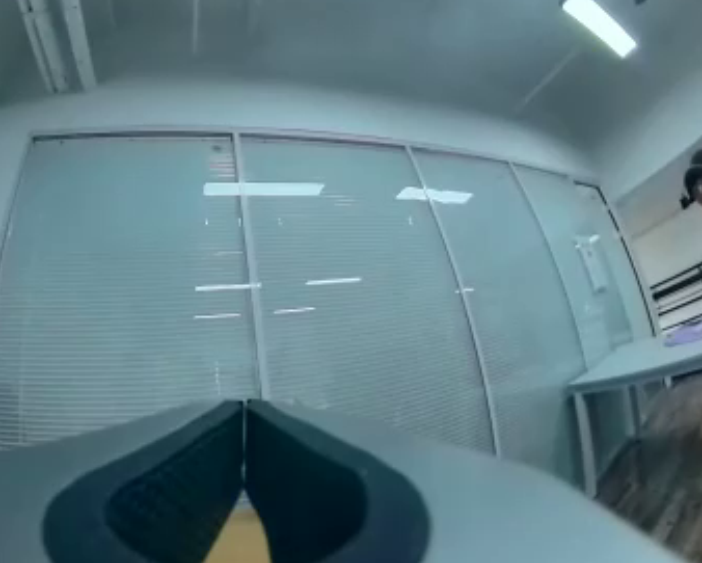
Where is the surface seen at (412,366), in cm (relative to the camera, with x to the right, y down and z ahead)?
(26.8, 36.0, 138.1)

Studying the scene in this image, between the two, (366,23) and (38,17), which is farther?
(366,23)

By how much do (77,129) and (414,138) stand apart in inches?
77.11

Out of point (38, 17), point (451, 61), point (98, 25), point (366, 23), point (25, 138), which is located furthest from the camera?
point (451, 61)

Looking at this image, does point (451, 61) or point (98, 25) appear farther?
point (451, 61)

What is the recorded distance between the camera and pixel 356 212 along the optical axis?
1.530 m

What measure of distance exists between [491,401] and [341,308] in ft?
2.866

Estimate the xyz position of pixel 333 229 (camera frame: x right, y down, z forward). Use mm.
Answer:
(-76, -237, 1440)

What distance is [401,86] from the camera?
2.152 metres

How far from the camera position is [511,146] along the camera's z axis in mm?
2469

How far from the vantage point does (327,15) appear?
1923mm

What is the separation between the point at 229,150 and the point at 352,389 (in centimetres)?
121.7

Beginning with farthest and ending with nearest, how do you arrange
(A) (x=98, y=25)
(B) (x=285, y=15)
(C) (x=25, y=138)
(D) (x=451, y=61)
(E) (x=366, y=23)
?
(D) (x=451, y=61)
(E) (x=366, y=23)
(B) (x=285, y=15)
(A) (x=98, y=25)
(C) (x=25, y=138)

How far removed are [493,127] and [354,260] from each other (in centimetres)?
194.6

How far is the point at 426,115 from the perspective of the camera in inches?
83.46

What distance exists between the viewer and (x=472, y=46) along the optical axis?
8.089 ft

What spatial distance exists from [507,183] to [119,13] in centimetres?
295.0

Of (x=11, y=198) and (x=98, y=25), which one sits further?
(x=98, y=25)

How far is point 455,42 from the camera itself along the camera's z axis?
2.400 meters

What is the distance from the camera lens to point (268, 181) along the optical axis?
4.546 feet

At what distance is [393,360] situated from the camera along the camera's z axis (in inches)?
53.21

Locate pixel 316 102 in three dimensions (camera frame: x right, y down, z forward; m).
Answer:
(-0.154, -1.068, 1.716)

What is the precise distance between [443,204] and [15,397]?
2.205 meters
